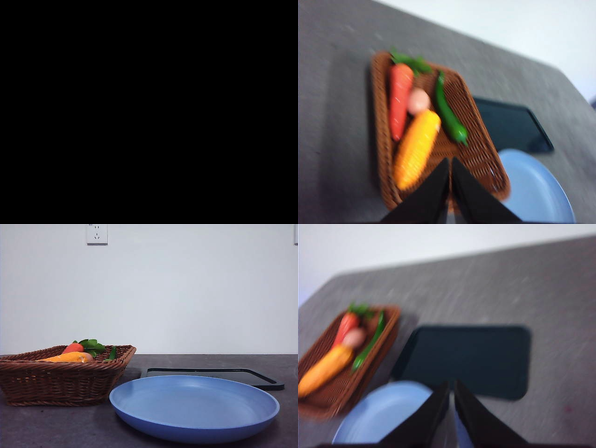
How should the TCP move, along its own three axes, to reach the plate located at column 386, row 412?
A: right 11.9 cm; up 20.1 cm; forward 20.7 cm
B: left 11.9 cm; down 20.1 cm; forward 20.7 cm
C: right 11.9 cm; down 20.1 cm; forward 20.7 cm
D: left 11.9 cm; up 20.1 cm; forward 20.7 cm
B
